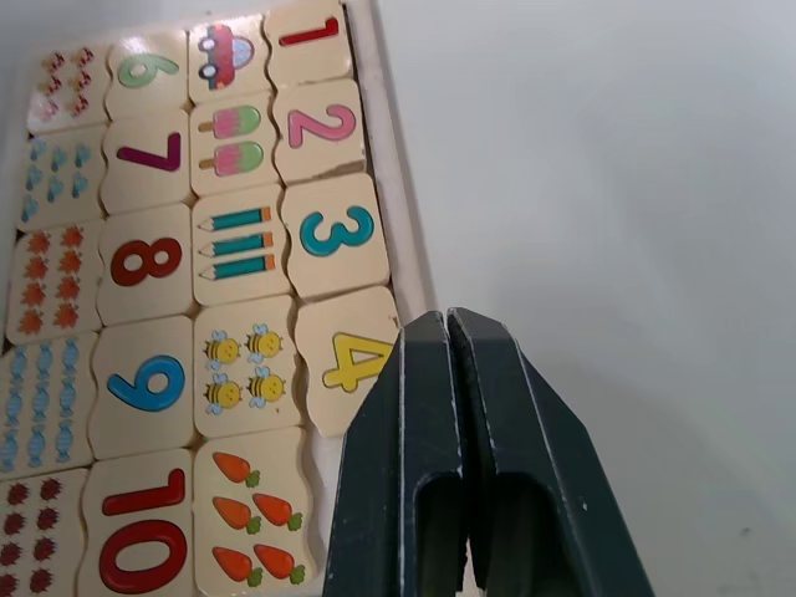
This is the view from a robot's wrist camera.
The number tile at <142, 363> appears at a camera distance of 0.134 m.
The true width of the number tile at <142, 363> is 0.026 m.
